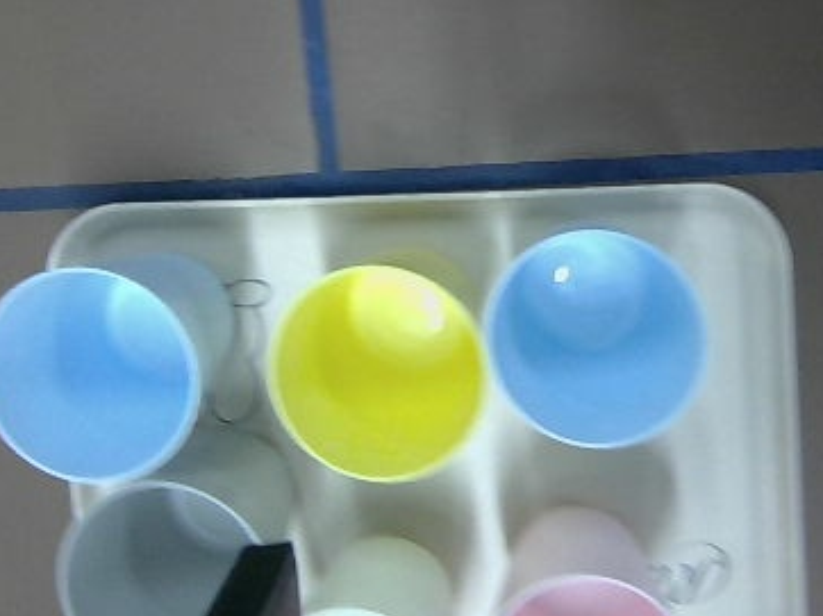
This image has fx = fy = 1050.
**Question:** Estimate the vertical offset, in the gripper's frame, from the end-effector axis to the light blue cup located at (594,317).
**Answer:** 2.7cm down

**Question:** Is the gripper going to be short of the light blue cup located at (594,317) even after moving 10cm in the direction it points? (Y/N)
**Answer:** Y

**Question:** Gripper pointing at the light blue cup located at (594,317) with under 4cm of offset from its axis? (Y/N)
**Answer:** Y

